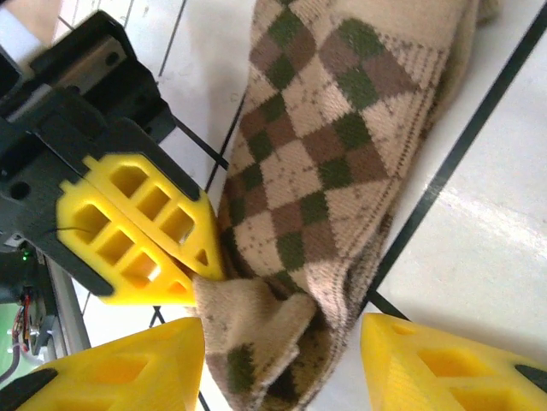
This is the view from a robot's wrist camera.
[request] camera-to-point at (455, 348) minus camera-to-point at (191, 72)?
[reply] -13.0 centimetres
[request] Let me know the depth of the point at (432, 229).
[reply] 9.5 centimetres
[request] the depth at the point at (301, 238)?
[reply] 11.1 centimetres
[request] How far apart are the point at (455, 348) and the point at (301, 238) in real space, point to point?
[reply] 5.4 centimetres
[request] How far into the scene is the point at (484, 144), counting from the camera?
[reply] 8.7 centimetres
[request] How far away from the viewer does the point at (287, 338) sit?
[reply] 9.7 centimetres
